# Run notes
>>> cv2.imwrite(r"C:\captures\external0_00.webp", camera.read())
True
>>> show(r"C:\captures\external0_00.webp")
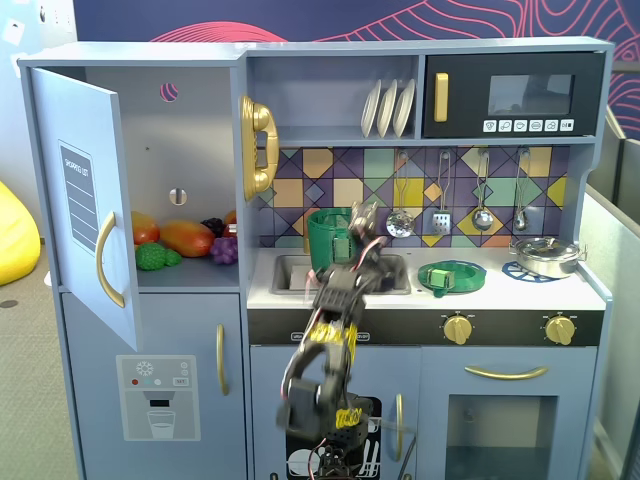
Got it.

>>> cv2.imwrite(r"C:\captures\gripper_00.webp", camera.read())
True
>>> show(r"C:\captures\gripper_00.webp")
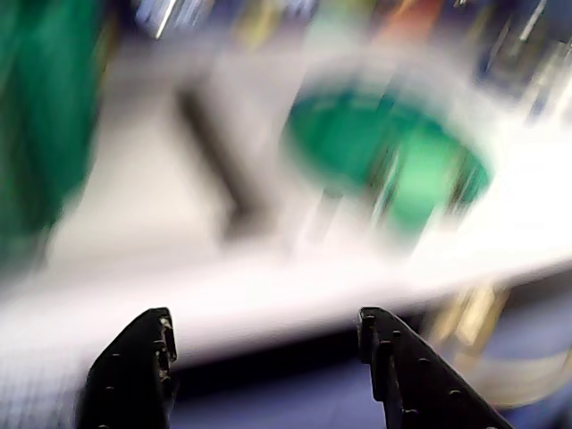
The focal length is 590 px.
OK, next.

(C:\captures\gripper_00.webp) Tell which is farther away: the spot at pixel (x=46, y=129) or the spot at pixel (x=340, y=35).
The more distant is the spot at pixel (x=340, y=35).
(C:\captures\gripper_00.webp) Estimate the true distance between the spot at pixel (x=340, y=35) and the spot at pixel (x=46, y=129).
Around 30 cm.
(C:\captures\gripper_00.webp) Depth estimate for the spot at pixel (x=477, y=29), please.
I'd estimate 52 cm.
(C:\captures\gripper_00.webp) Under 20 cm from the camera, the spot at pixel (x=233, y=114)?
no
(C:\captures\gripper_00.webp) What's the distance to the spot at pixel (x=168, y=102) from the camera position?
The camera is 38 cm from the spot at pixel (x=168, y=102).
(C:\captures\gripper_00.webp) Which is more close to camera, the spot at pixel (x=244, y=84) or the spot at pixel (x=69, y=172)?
The spot at pixel (x=69, y=172), I think.
